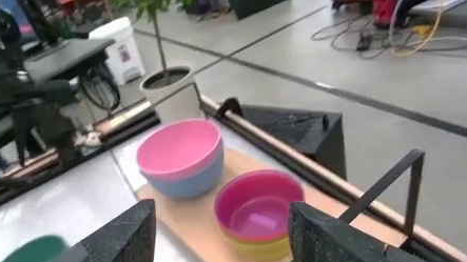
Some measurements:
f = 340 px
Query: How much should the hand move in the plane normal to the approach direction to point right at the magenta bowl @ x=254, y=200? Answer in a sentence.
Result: It's 8.1 centimetres to the right and 18.2 centimetres down in the gripper's frame.
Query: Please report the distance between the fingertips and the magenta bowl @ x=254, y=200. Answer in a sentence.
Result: That's about 40.4 centimetres.
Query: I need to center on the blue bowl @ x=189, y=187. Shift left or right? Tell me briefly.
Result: Left, as far as I can tell.
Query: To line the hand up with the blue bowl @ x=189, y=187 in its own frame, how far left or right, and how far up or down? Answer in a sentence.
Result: The sideways and vertical offset from the gripper's axis to the blue bowl @ x=189, y=187 is 1.5 centimetres to the left and 18.2 centimetres down.
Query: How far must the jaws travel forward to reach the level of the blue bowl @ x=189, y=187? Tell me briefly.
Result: 39.5 centimetres ahead.
